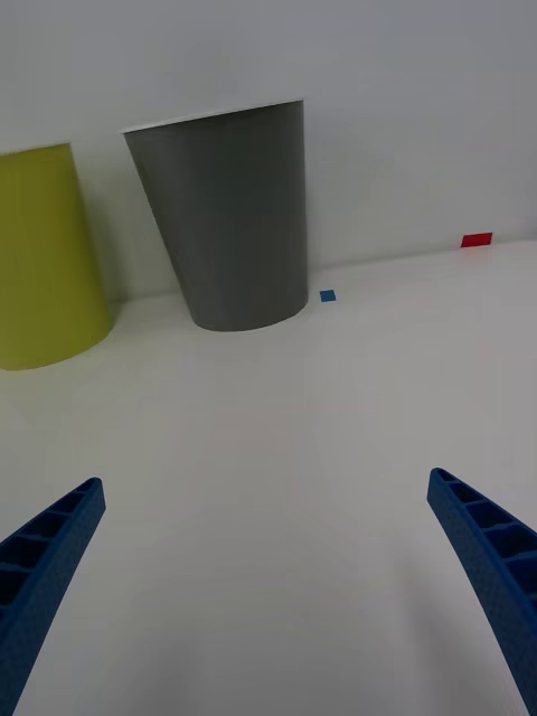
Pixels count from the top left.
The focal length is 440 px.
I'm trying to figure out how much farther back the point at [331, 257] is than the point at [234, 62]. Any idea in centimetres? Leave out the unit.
14
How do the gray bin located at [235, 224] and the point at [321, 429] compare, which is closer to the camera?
point at [321, 429]
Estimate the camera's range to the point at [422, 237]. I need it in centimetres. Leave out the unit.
65
